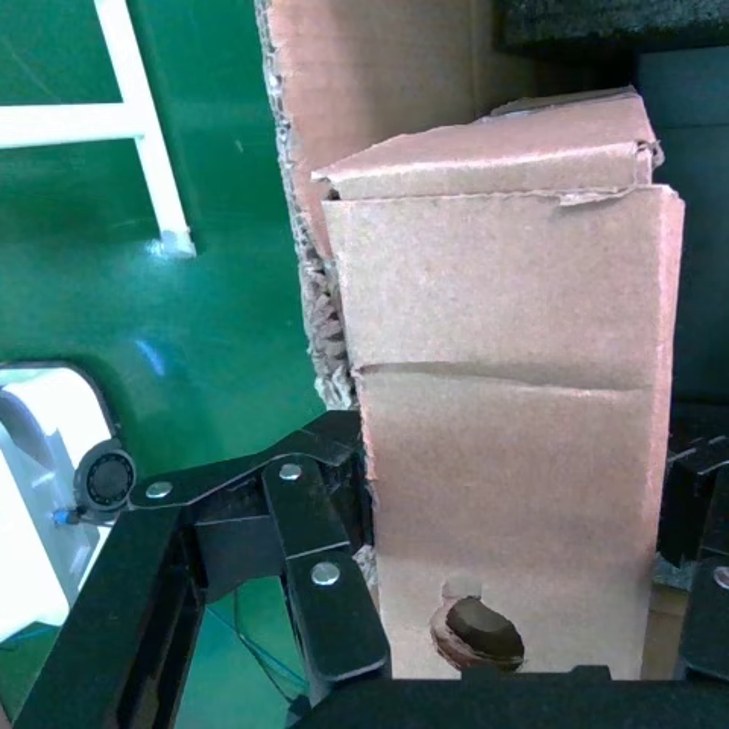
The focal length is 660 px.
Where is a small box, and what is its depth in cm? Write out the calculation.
Pixel: (511, 381)
Edge pixels: (361, 424), (671, 381)
Span in pixels = √((671 − 361)² + (424 − 381)²) = 313 px
Real span ≈ 6.2 cm
Depth = focal length × real span ÷ span in pixels = 660 × 6.2 ÷ 313 = 13.1 cm
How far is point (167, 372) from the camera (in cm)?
158.1
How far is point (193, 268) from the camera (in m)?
1.390
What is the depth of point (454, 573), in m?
0.143
